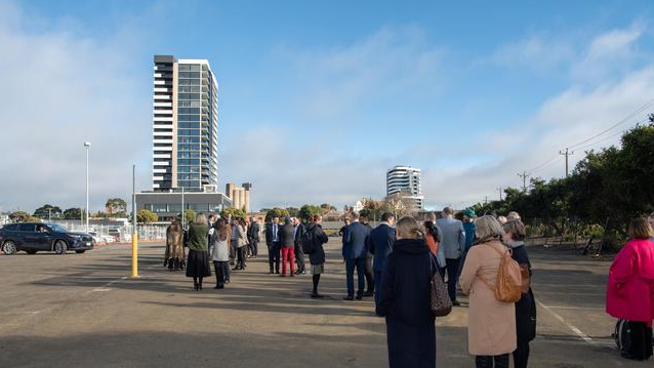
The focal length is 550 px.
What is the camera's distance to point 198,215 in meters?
13.1

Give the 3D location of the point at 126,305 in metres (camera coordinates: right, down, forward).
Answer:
(-3.85, 2.35, 10.61)

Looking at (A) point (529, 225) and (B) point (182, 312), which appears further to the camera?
(A) point (529, 225)

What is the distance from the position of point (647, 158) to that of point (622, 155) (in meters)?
0.96

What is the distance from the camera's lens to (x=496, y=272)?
490 cm

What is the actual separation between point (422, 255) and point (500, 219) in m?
8.71

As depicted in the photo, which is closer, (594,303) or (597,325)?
(597,325)

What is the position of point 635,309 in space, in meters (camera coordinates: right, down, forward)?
(3.65, 1.48, 6.54)

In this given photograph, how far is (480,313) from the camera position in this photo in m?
4.94

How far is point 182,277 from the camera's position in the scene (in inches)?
632

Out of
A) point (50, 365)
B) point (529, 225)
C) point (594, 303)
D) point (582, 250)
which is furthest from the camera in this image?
point (529, 225)

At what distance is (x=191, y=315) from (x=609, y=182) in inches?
705

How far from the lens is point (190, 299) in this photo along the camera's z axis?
11.4 metres

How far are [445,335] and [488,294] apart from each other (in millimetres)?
3333

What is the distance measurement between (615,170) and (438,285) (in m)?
18.3

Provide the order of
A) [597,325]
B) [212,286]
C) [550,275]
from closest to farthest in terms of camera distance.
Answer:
[597,325] → [212,286] → [550,275]

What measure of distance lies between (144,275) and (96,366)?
11.0 m

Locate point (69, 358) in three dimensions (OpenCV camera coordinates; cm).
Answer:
(-309, 209, 662)

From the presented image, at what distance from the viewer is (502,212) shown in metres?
61.9

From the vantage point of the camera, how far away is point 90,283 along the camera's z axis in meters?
14.7

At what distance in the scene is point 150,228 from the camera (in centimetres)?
6229

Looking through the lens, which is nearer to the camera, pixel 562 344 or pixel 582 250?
pixel 562 344

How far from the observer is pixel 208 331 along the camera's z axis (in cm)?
816
